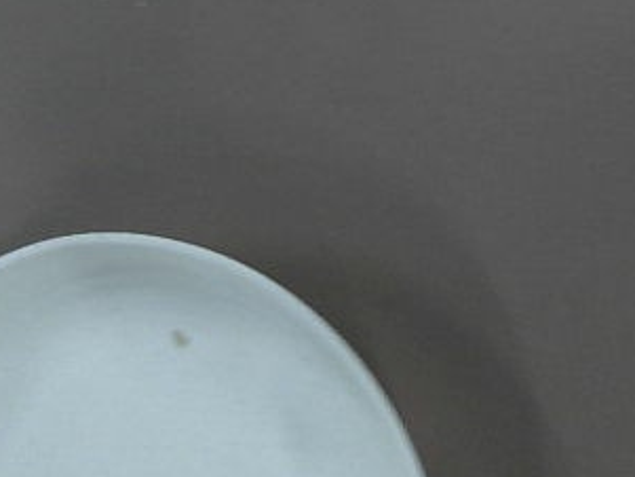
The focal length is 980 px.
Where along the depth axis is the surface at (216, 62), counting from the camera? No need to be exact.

32 centimeters.

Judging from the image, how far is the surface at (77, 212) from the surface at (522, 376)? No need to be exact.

16 centimeters.

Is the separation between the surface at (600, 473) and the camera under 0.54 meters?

Yes.

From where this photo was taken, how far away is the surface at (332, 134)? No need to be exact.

31 centimeters.

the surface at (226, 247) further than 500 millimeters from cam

No.

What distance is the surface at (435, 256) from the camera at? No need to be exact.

30 centimeters.

